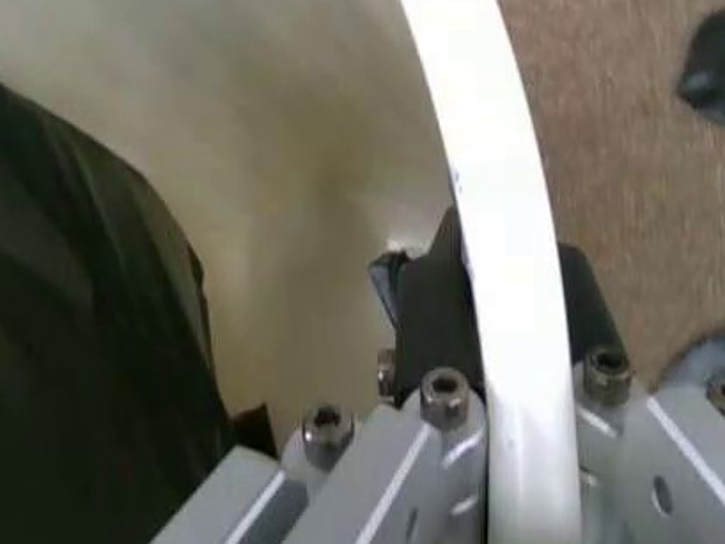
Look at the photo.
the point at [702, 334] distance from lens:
33.1 centimetres.
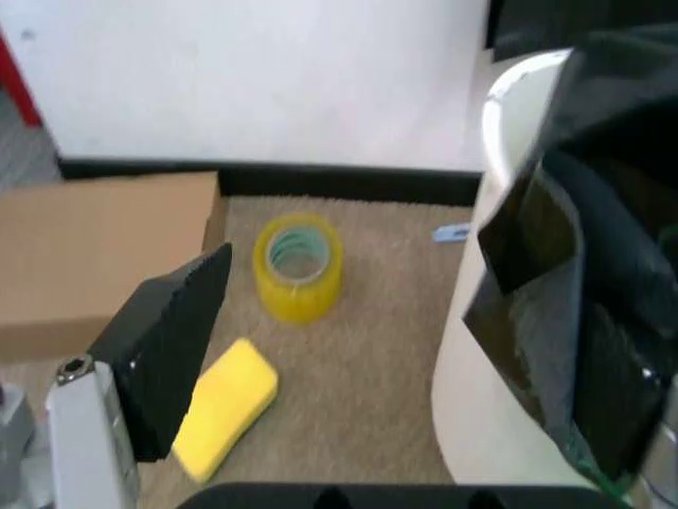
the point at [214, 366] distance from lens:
38.6 centimetres.
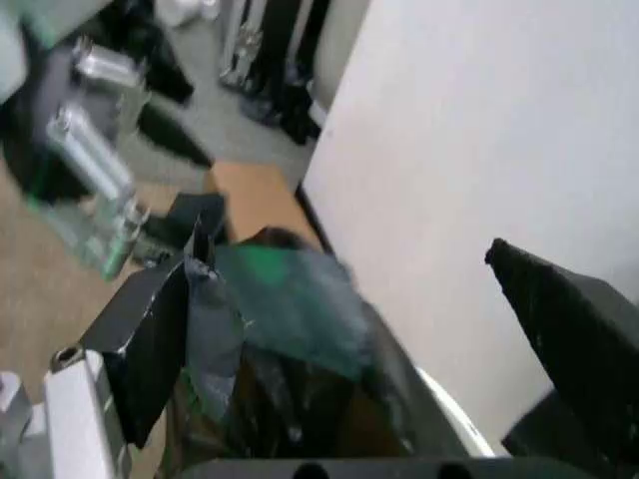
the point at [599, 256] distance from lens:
36.3 centimetres.
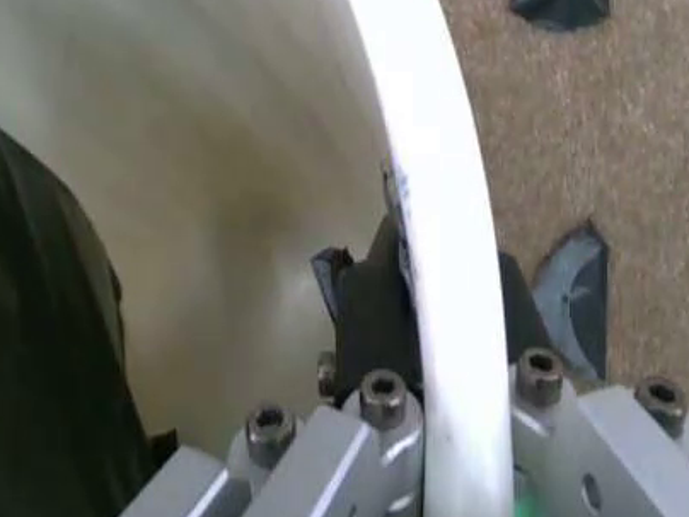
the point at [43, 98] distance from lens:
21.2 centimetres.
